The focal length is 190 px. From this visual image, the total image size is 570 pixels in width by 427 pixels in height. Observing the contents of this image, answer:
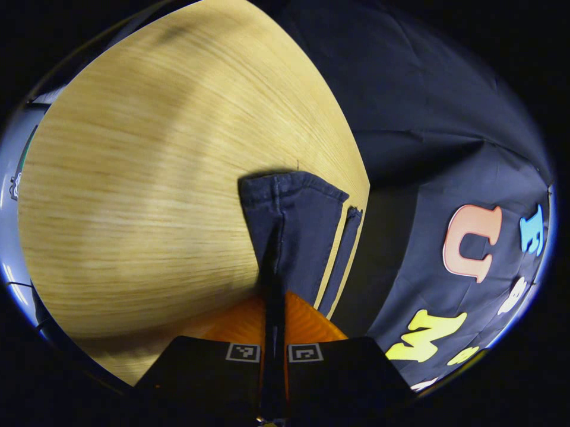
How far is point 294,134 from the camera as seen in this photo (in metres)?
0.124

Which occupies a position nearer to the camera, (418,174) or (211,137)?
(211,137)

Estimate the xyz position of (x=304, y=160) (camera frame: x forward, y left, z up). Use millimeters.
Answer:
(147, -16, 49)

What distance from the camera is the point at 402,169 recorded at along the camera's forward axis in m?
0.539

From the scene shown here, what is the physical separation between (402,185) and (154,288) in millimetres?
668

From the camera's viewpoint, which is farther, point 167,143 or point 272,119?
point 272,119

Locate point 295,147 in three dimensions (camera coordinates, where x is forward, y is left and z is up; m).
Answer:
(0.130, -0.008, 0.054)

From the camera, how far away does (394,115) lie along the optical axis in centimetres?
44.6

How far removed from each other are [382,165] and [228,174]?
0.639m

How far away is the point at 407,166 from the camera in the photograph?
53.0cm

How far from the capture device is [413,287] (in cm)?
48.7

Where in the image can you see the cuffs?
(290, 190)

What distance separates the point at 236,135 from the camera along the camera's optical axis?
81 millimetres

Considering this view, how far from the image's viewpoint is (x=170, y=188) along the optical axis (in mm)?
60

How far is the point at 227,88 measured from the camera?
0.066 m

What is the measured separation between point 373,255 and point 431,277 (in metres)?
0.241

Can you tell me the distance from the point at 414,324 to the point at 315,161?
0.742m

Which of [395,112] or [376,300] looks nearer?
[395,112]
